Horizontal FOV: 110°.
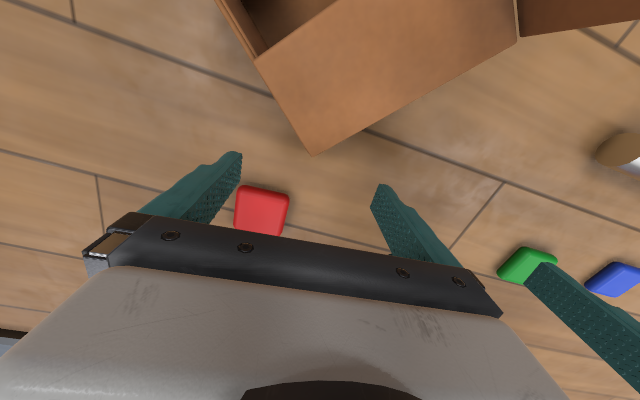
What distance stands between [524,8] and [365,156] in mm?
152

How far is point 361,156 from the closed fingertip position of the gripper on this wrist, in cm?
8.8

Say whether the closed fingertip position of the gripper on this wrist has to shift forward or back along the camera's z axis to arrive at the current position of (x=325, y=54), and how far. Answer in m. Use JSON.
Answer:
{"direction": "back", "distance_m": 0.065}

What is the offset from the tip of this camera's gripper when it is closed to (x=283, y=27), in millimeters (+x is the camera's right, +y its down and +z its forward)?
(-22, -127, 1)

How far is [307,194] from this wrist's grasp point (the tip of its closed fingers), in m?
0.084

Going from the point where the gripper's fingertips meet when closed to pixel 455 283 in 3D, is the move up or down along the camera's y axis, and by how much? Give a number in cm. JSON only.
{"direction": "down", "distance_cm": 4.2}

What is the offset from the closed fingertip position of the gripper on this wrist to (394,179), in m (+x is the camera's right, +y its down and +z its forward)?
(0.094, -0.009, 0.078)

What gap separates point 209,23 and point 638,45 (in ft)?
1.241

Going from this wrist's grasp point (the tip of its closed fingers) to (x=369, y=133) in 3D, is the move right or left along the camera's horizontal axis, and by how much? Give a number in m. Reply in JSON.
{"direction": "right", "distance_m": 0.059}

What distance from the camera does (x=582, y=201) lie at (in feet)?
0.942

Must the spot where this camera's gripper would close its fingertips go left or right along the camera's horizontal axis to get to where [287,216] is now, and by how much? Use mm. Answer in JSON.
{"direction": "left", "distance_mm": 33}

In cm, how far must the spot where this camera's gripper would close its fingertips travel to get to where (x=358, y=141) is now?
8.7

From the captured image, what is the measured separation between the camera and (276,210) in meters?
0.257

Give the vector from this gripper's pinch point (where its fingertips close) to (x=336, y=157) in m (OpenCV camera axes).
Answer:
(0.026, -0.032, 0.062)

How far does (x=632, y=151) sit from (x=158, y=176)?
0.490m

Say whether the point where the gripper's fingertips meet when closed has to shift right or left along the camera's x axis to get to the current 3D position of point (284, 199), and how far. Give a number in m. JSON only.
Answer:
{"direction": "left", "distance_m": 0.032}

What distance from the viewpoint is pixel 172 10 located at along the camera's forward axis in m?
0.181

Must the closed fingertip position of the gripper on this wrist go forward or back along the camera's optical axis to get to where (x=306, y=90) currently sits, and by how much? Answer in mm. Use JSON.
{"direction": "back", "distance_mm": 56}

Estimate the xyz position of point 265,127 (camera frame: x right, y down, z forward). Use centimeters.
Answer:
(-5.5, -7.3, 22.9)

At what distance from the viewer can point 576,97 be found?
0.737ft
